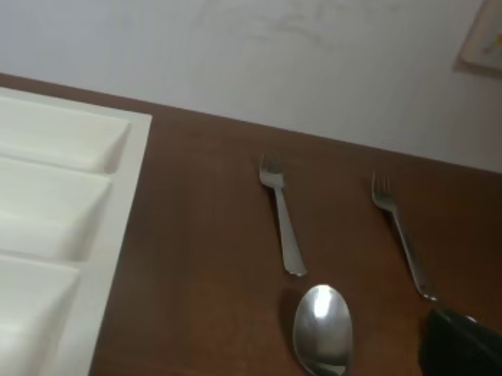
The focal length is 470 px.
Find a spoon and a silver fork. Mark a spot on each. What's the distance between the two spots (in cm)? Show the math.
Spoon: pixel (322, 326), depth ≈ 30.3 cm
Silver fork: pixel (271, 167), depth ≈ 52.3 cm
Difference in the image plane ≈ 9.8 cm
Depth difference = 52.3 − 30.3 = 22.0 cm
Distance = √(difference in the image plane² + depth difference²) = √(9.8² + 22.0²) = 24.1 cm
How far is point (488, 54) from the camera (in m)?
0.579
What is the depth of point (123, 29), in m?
0.579
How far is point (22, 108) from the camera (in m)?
0.444
